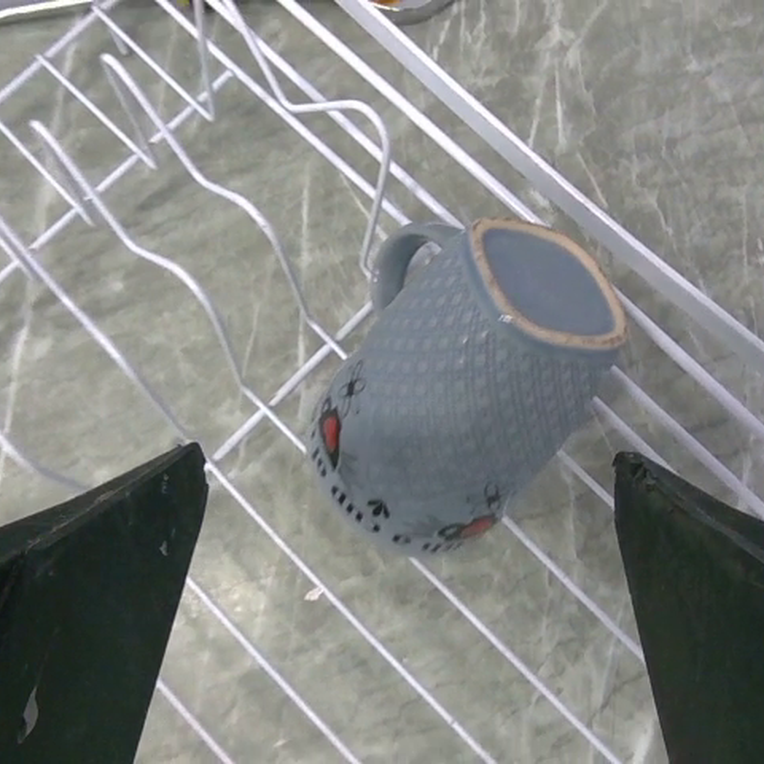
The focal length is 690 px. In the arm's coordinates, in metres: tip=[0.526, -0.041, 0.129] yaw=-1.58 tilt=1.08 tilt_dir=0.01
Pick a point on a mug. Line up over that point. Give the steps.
Mug: at (454, 405)
Going straight down, the gripper lands at: (415, 475)
Offset right in the picture ≈ 0.011 m
Offset up in the picture ≈ 0.015 m
Picture right, in the arm's axes = (cos(yaw), sin(yaw)) = (cos(-1.58), sin(-1.58)) = (-0.009, -1.000)
Picture up, in the arm's axes = (-sin(yaw), cos(yaw)) = (1.000, -0.009)
Move = offset right × picture right + offset up × picture up = 0.011 × (-0.009, -1.000) + 0.015 × (1.000, -0.009) = (0.015, -0.011) m
New position = tip + move = (0.526, -0.041) + (0.015, -0.011) = (0.541, -0.052) m
Distance to move = √(0.015² + (-0.011)²) = 0.019 m
Lined up to begin with (within 0.02 m)? 0.019 < 0.02, so yes
